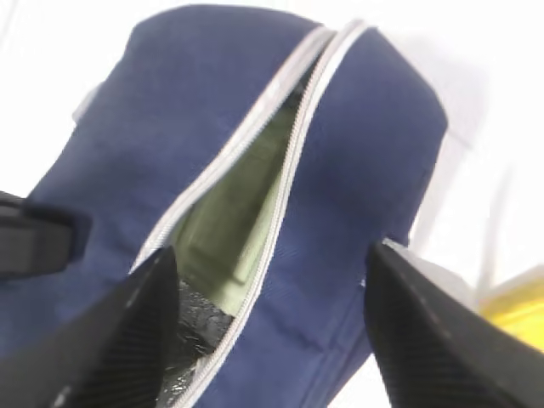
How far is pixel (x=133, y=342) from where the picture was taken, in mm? 86 mm
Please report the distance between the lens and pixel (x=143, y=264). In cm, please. 10.6 cm
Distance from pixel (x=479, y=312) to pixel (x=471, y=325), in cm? 21.9 cm
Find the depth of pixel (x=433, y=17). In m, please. 0.297 m
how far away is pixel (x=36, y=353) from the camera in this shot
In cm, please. 7.1 cm
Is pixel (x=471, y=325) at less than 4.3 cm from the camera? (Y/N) N
